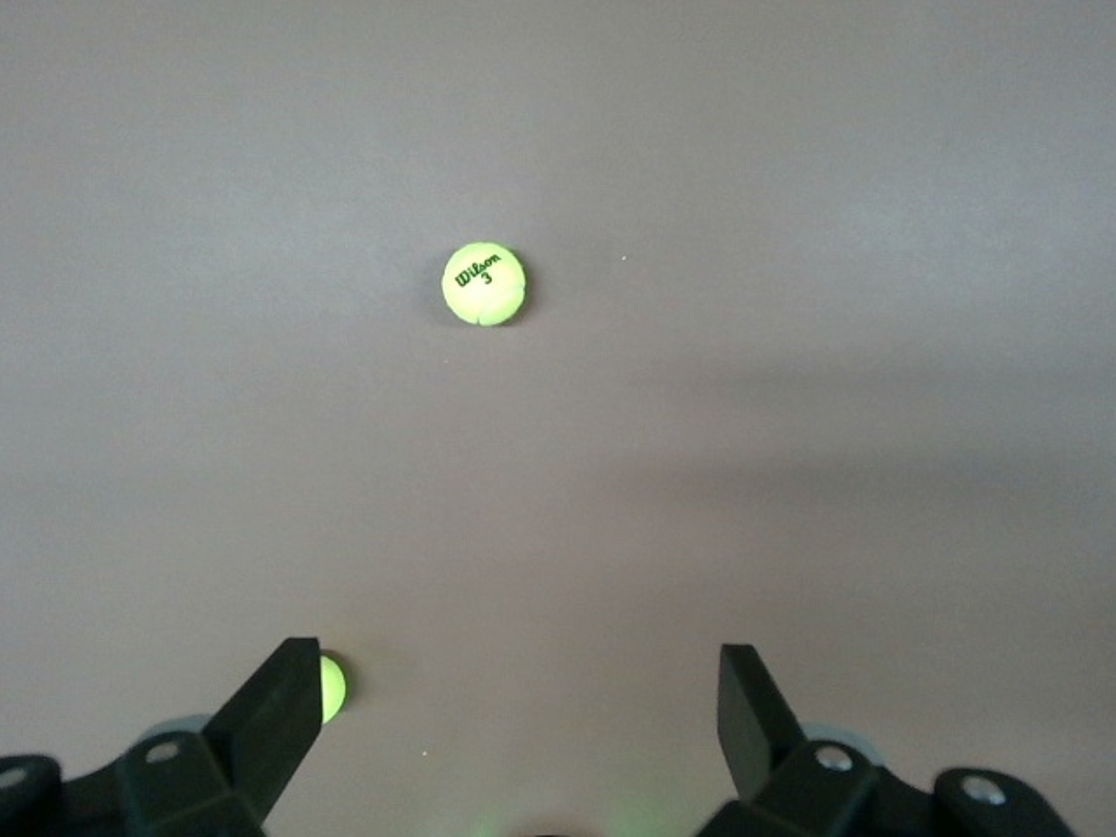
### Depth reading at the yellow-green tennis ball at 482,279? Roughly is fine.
approx. 54 cm

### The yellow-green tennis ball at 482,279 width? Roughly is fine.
approx. 7 cm

